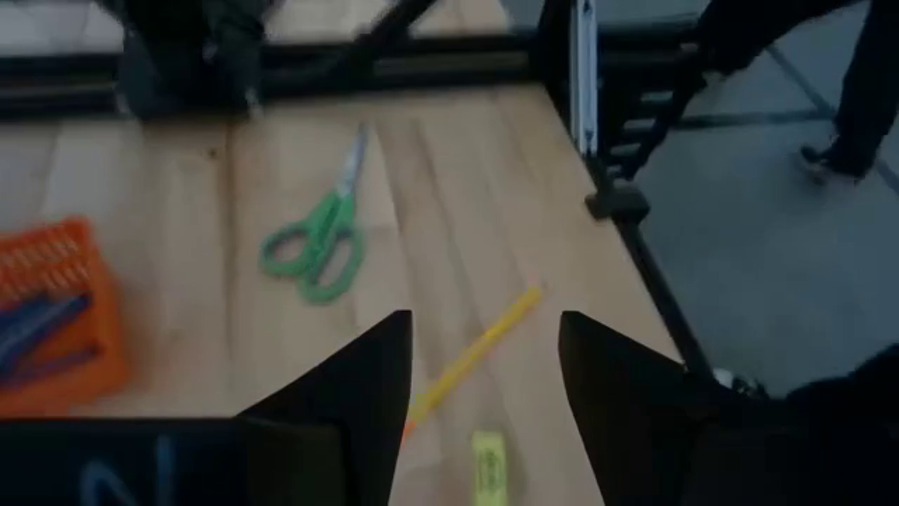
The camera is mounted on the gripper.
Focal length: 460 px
**The scissors at (322, 242) to the left of the fingertips?
a) No
b) Yes**
b

**Judging by the photo, are the gripper fingertips left of the orange bin at (56, 316) or right of it?
a) left
b) right**
b

**select one, left or right: which side of the orange bin at (56, 316) is the yellow eraser at (489, 468) on in the picture?
a) left
b) right**
b

**Imagine someone sliding the pencil at (471, 357) over to the scissors at (322, 242). Right or left, in the image?
a) right
b) left**
b

